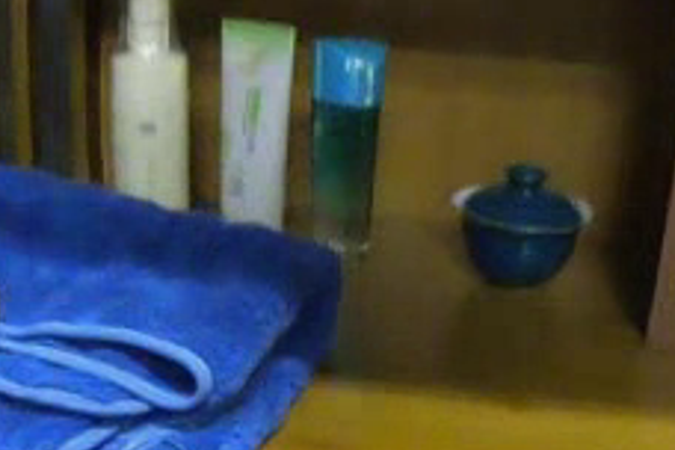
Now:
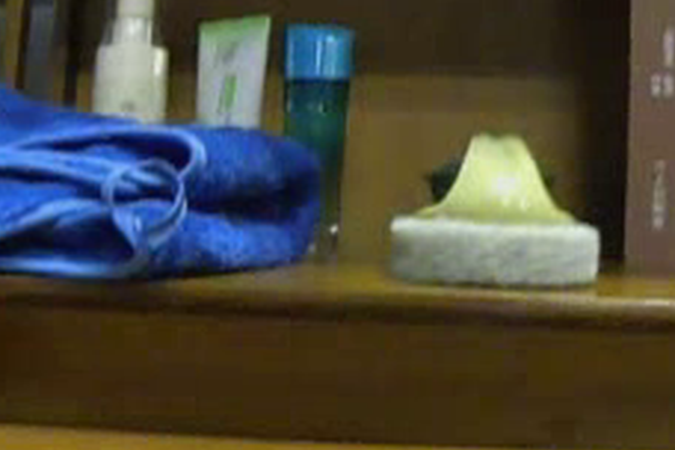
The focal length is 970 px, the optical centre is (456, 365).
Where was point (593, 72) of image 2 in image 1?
[651, 69]
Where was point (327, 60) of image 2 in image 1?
[357, 84]
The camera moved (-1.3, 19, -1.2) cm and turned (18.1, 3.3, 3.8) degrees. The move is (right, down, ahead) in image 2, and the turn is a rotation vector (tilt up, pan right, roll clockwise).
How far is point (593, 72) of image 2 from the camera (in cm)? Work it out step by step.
Same point in image 1: (651, 69)
Lens distortion: too large to triangulate
Depth: about 61.3 cm
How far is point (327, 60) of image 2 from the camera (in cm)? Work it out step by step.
Same point in image 1: (357, 84)
Lens distortion: too large to triangulate
Depth: about 50.6 cm
